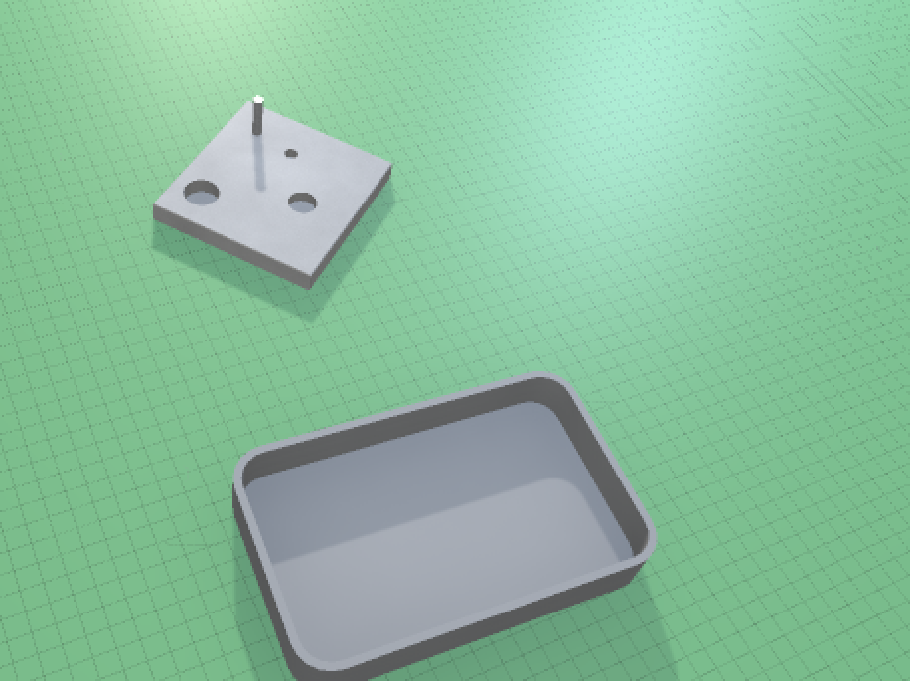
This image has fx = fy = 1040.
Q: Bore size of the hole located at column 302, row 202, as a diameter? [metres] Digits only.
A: 0.014
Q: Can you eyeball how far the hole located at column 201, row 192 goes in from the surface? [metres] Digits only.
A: 0.008
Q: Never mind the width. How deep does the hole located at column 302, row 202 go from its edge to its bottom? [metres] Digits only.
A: 0.006
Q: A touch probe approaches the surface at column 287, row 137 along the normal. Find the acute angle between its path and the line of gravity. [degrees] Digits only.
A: 0
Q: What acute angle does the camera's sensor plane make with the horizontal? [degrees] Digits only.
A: 39
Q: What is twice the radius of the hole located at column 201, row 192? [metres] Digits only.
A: 0.017
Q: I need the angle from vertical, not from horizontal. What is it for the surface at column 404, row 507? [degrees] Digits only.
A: 90
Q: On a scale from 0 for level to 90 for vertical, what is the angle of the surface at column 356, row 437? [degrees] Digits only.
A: 89
